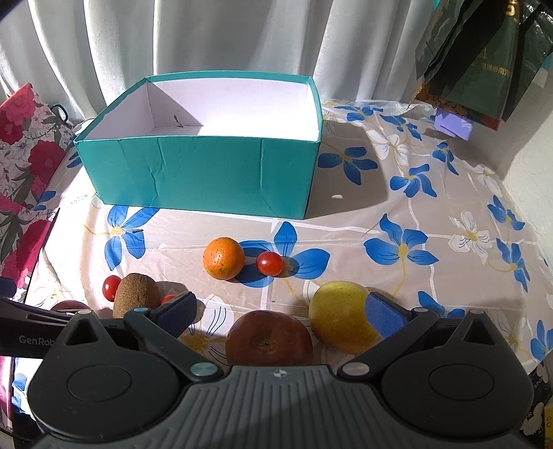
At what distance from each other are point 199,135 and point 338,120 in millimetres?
345

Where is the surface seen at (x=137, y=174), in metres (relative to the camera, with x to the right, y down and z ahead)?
(-0.162, -0.066, 0.257)

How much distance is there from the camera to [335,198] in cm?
33.8

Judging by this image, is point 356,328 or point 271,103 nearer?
point 356,328

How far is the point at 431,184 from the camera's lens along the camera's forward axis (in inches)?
14.60

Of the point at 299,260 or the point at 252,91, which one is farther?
the point at 252,91

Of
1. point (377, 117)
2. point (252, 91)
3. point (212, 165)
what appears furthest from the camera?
point (377, 117)

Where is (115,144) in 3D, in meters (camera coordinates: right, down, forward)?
(-0.173, -0.093, 0.221)

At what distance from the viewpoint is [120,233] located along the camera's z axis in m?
0.276

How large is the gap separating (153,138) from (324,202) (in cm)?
22.0

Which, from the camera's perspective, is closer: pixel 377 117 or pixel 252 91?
pixel 252 91

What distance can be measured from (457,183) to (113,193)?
1.858 feet

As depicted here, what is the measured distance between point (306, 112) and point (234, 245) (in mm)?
274

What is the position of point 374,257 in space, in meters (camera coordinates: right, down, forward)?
(0.110, 0.029, 0.284)

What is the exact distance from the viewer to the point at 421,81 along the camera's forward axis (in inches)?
13.26

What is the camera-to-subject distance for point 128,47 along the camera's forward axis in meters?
0.340

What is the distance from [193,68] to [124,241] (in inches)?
15.04

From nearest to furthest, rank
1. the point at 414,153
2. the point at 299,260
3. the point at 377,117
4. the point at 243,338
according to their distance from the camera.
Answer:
the point at 243,338 → the point at 299,260 → the point at 414,153 → the point at 377,117

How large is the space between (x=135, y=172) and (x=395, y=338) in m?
0.290

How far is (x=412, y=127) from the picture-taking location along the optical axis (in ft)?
1.667

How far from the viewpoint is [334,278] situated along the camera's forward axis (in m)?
0.266

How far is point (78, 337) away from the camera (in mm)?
61

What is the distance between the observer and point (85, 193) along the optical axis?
1.026ft
